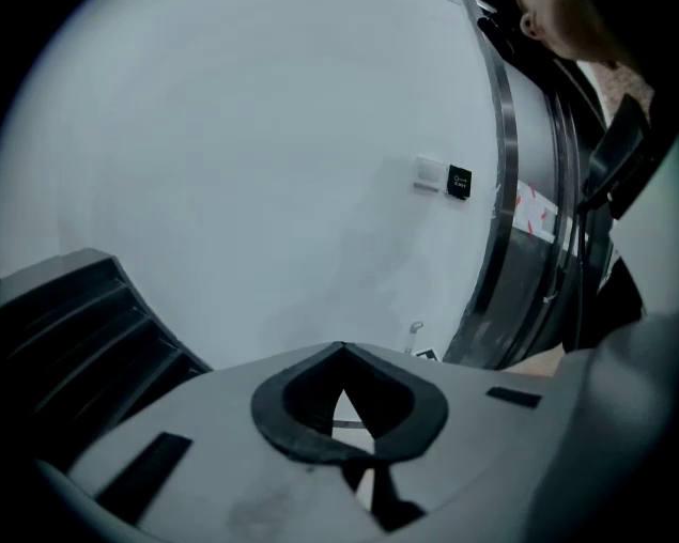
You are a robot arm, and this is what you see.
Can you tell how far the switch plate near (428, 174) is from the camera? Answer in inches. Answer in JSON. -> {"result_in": 15.2}
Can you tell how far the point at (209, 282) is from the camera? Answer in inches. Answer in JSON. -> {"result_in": 20.6}
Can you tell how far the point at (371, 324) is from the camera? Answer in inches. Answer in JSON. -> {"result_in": 21.3}
